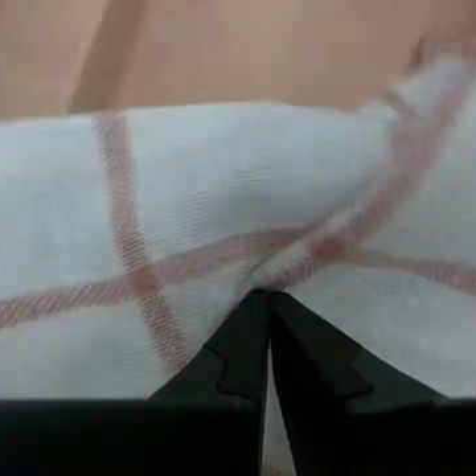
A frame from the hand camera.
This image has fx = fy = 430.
Question: From the wrist camera's point of view, how high or low is the towel at <315, 254> relative to the gripper's aim in cm?
Answer: 1.4 cm up

Question: How far sideways must you move the gripper to be aligned with the towel at <315, 254> in cm?
Answer: 1.2 cm to the right

Question: What's the forward offset of the towel at <315, 254> from the fingertips along the tool axis in cm?
Answer: 0.9 cm

